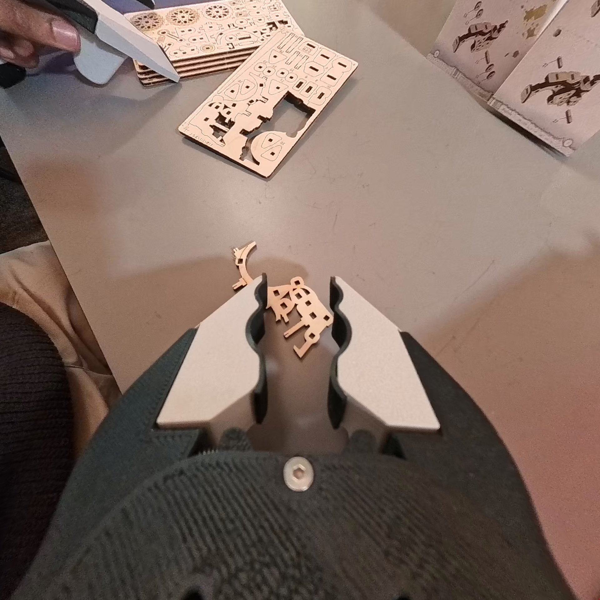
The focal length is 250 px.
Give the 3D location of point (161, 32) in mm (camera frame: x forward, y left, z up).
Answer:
(249, 137, 265)

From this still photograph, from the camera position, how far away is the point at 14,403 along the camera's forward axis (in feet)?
0.523

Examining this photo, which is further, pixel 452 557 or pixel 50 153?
pixel 50 153

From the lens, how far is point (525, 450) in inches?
5.57

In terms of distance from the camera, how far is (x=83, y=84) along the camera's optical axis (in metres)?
0.236

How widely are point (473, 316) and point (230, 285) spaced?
16.5cm

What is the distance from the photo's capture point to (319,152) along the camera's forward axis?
0.715 ft

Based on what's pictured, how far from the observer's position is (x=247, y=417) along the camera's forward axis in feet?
0.233

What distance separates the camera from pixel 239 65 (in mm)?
252

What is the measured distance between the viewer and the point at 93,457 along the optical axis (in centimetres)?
5.6

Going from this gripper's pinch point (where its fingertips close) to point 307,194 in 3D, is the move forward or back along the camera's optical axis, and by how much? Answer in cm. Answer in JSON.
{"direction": "forward", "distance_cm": 4.9}

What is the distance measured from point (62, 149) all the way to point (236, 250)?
178 mm

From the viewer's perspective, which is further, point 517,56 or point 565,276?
point 517,56

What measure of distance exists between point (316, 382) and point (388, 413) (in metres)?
0.089

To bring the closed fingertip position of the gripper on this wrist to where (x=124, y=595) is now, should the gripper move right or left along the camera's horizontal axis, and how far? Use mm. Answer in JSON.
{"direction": "left", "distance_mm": 26}

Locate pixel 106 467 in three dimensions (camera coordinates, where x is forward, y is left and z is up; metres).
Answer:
(0.054, 0.042, -0.036)

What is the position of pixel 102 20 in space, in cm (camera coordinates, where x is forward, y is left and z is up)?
(18.6, 14.6, 20.7)

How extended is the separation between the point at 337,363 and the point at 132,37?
11.78 inches

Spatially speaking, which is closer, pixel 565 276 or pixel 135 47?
pixel 565 276

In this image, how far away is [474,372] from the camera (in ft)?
0.512

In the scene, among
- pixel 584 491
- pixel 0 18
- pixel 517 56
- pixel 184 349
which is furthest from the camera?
pixel 517 56

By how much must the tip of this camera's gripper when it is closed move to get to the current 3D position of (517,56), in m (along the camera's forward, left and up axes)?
(0.069, -0.192, 0.200)

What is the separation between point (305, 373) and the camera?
6.00 inches

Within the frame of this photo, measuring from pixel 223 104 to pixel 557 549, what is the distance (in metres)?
0.368

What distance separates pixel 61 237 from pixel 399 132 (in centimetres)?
28.7

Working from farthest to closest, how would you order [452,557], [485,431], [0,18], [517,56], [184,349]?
[517,56], [0,18], [184,349], [485,431], [452,557]

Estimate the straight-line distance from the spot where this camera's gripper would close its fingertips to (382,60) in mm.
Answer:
282
